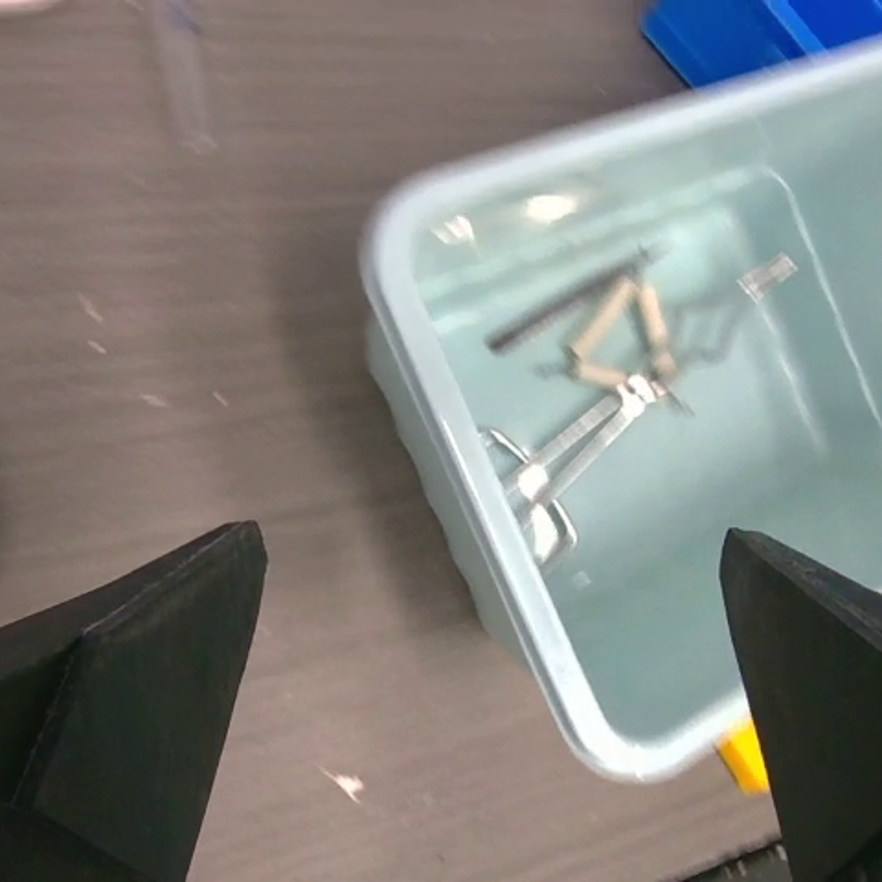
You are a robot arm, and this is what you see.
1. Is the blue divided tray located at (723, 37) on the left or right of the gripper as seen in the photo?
right
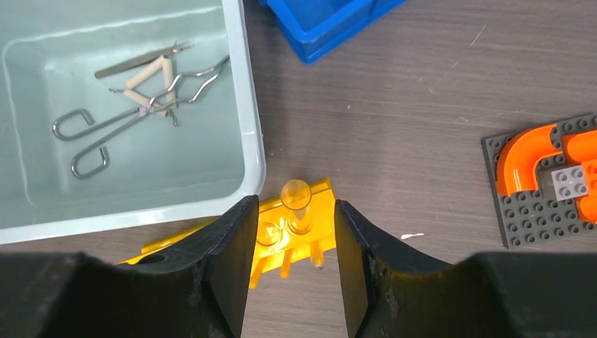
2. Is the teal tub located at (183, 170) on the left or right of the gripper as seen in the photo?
left
